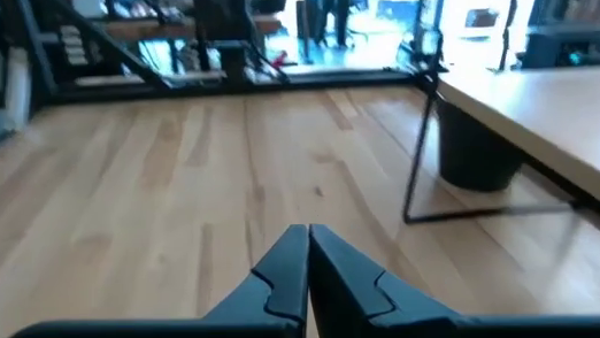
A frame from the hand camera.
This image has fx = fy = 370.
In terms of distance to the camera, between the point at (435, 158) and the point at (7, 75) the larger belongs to the point at (7, 75).
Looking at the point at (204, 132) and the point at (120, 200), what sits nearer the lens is the point at (120, 200).
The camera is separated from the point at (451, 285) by 30.7 centimeters.
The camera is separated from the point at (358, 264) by 7.8 centimeters.
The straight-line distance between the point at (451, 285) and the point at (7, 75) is 80.9 centimeters.
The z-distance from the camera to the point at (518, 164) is 41.8 centimeters.
